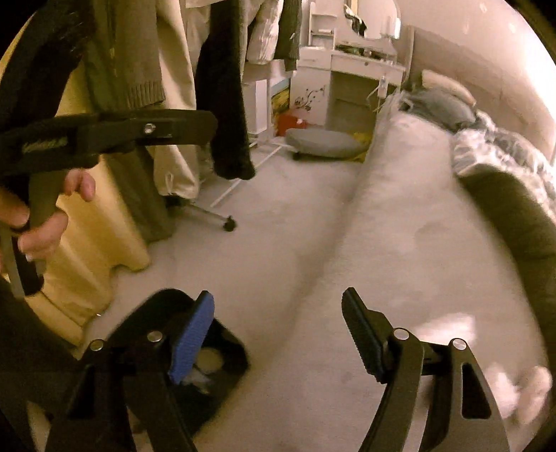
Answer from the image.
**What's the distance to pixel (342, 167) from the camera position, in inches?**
~47in

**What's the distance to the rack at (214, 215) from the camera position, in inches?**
~32in

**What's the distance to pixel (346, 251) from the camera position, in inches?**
~9in

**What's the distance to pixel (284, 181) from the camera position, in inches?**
~42in

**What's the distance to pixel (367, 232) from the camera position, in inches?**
~10in

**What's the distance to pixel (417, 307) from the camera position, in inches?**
~6in

